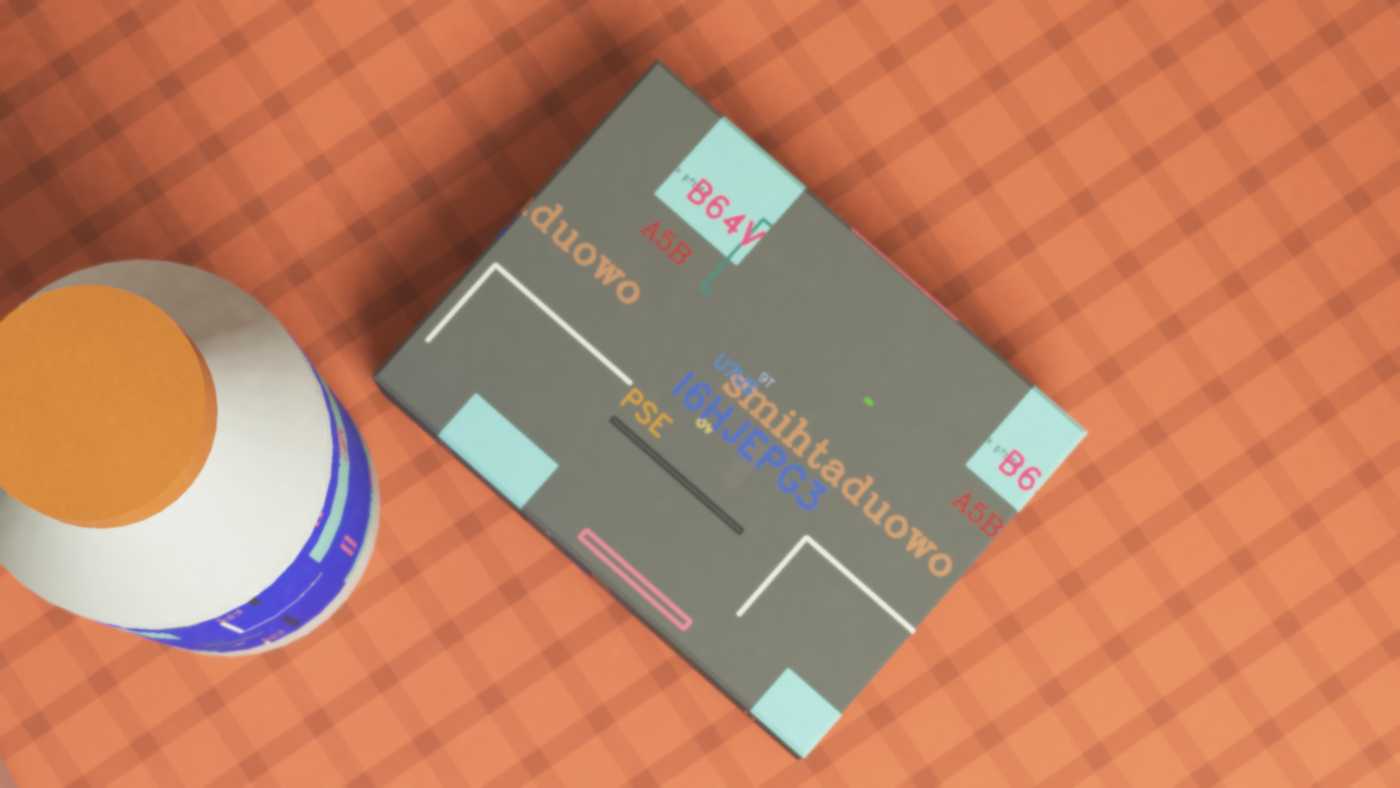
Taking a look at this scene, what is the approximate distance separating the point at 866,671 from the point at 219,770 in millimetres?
112

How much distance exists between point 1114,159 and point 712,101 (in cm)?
7.0

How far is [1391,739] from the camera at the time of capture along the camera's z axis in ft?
1.938

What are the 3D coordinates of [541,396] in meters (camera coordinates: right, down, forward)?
(-0.026, 0.000, 0.567)

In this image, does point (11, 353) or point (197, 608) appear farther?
point (197, 608)

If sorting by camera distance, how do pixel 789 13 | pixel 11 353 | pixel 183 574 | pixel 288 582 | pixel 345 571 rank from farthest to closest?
pixel 789 13
pixel 345 571
pixel 288 582
pixel 183 574
pixel 11 353

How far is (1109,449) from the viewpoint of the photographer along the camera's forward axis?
596 millimetres

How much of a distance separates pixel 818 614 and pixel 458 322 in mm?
75

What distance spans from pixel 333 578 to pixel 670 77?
9.9 centimetres

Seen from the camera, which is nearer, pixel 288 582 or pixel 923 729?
pixel 288 582

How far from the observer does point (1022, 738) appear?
23.22 inches

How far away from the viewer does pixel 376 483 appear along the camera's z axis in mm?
589

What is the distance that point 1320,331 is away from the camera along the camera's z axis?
599mm

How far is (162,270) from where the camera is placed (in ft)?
1.592

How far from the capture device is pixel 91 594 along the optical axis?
478 millimetres

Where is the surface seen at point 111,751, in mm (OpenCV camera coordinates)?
(-99, 60, 587)

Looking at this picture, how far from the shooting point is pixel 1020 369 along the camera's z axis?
0.597 metres

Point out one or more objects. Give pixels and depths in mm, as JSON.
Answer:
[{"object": "box", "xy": [728, 409], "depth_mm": 568}]
